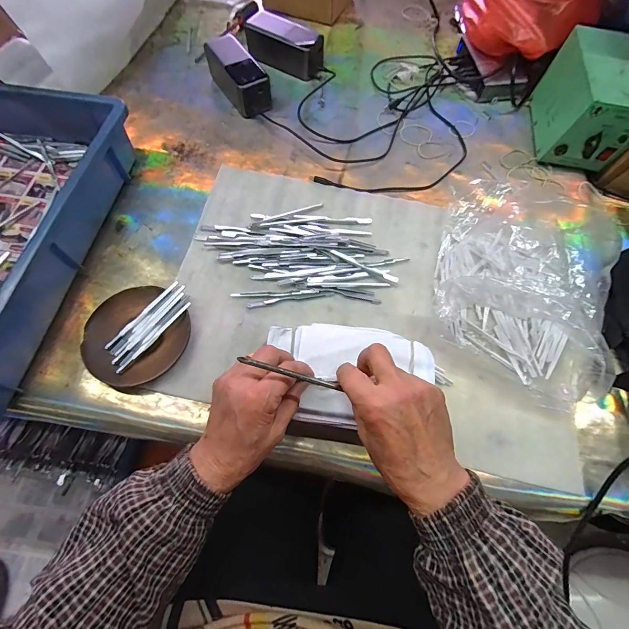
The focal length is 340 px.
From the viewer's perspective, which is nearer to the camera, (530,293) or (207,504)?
(207,504)

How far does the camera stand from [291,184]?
1.561ft

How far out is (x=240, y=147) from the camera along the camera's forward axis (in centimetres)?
51.5

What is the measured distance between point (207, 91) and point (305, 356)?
50.8 centimetres

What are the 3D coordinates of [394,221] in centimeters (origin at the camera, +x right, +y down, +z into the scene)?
(10.7, -12.4, 44.9)

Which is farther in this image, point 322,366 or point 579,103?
point 579,103

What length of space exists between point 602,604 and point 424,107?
42.46 inches

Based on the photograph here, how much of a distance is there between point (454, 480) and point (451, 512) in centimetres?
2.2

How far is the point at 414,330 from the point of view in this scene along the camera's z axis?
388mm

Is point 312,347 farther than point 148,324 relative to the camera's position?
No

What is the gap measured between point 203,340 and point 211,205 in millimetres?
194

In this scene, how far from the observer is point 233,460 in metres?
0.26

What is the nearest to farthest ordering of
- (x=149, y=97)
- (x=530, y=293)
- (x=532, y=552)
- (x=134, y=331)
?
(x=532, y=552) → (x=530, y=293) → (x=134, y=331) → (x=149, y=97)

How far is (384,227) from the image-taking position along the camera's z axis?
44.5 centimetres

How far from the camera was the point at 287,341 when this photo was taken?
343 mm

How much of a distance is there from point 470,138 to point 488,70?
125 mm

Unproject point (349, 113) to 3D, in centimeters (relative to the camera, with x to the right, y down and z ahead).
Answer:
(5.6, -32.5, 54.5)

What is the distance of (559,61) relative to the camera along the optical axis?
0.50 m

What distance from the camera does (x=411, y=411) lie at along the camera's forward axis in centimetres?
24.3

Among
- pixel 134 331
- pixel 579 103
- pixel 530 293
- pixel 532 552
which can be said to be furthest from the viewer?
pixel 579 103

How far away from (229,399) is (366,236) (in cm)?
27.9

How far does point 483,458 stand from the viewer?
13.40 inches

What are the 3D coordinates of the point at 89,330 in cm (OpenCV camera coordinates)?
(-25.2, 1.7, 37.8)
